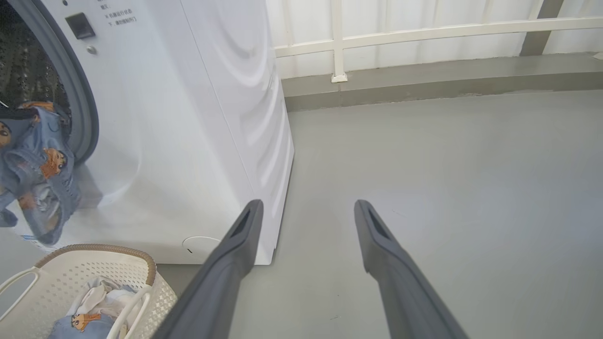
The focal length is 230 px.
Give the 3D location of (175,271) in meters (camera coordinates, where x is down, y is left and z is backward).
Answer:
(0.224, 0.269, -0.496)

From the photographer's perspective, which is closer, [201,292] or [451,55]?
[201,292]

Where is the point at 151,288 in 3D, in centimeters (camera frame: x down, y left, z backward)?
(18.1, 22.3, -34.1)

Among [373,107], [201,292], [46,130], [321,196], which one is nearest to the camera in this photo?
[201,292]

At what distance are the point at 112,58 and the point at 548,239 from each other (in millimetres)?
723

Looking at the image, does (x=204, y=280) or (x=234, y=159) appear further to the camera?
(x=234, y=159)

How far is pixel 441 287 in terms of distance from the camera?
38.6 cm

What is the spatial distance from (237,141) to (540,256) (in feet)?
1.829

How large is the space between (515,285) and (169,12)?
0.604 metres

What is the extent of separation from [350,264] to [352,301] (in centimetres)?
6.7

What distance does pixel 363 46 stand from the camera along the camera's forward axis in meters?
0.888

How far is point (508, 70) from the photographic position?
2.777 ft

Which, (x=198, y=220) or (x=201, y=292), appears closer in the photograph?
(x=201, y=292)

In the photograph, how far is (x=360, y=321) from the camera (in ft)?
1.210

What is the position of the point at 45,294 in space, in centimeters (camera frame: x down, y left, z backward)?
(23.6, 47.9, -40.3)

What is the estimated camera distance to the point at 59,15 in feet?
0.674

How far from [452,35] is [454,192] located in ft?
2.238

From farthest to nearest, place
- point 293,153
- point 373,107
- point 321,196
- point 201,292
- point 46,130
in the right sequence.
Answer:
1. point 373,107
2. point 293,153
3. point 321,196
4. point 46,130
5. point 201,292

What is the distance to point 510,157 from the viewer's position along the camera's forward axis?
1.925 ft

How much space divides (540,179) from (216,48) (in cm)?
72.6

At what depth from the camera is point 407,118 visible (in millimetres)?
805

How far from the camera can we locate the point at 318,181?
25.33 inches

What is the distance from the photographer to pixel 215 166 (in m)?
0.290
